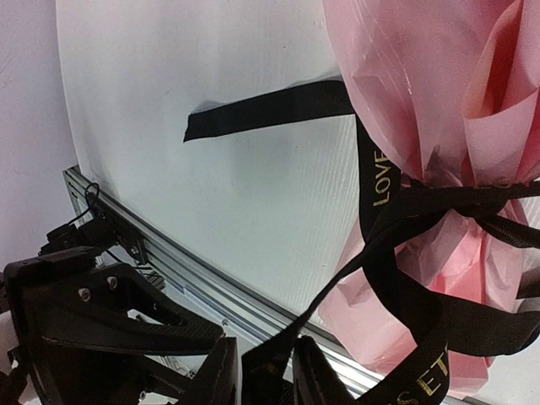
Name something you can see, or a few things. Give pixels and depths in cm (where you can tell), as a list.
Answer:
- paper [405, 84]: 9.9 cm
- knot [485, 202]

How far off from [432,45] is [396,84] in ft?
0.09

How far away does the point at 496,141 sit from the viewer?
68mm

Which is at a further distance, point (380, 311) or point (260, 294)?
point (260, 294)

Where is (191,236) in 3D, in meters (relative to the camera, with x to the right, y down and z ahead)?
(-0.094, 0.043, 0.366)

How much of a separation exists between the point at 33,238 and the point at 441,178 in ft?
2.35

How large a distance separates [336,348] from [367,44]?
0.29 meters

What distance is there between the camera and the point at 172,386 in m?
0.13

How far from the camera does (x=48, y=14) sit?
1.161ft

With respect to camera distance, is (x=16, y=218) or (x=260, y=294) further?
(x=16, y=218)

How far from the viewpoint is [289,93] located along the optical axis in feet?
0.64

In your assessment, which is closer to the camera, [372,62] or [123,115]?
[372,62]

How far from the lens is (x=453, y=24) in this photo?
0.07 meters

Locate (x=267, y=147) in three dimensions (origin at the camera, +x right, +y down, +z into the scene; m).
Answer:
(0.003, -0.045, 0.231)

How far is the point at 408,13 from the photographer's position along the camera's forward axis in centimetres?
7.3

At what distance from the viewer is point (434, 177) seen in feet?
0.34

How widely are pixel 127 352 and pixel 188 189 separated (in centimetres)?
23.8

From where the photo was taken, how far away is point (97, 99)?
1.214ft
